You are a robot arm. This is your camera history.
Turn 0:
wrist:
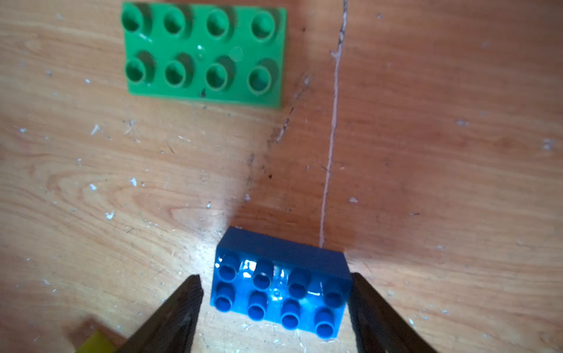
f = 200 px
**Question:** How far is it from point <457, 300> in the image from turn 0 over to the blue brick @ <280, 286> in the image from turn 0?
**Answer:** 9.7cm

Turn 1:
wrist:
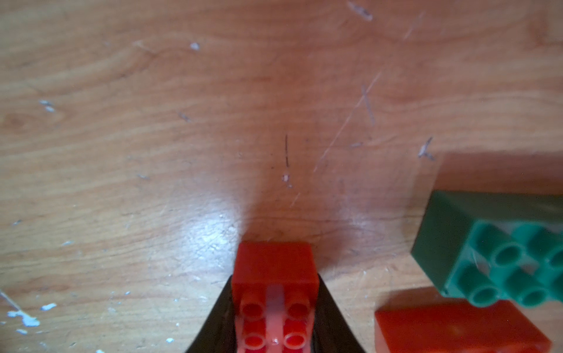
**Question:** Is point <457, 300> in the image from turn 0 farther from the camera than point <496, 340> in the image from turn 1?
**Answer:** yes

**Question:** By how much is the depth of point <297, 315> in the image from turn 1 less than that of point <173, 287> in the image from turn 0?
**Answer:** 5.0cm

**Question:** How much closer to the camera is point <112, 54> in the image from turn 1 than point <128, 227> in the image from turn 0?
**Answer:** 5.5cm

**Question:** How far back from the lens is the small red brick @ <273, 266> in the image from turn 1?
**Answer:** 7.8cm

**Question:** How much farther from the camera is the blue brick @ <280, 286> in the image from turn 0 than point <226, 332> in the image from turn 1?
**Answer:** 2.7cm

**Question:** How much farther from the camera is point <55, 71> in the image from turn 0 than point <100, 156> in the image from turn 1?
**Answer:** 2.7cm

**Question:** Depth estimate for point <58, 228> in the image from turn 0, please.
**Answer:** 12.4cm

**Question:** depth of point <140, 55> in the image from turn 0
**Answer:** 7.7cm

